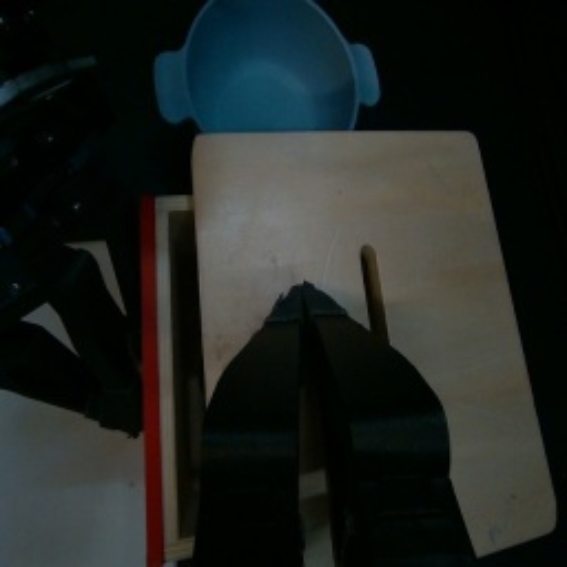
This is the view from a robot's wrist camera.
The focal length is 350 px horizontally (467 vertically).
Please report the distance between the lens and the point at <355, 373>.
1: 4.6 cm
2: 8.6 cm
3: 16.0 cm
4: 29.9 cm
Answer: 2
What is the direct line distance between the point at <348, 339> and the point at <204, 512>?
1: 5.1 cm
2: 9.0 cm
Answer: 1
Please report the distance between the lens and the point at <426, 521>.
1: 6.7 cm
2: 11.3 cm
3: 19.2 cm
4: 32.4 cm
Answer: 1
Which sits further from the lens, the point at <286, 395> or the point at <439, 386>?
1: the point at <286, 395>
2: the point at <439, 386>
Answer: 2
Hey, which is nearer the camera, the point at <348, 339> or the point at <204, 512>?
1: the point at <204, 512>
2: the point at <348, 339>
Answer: 1
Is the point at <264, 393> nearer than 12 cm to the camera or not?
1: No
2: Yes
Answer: 2
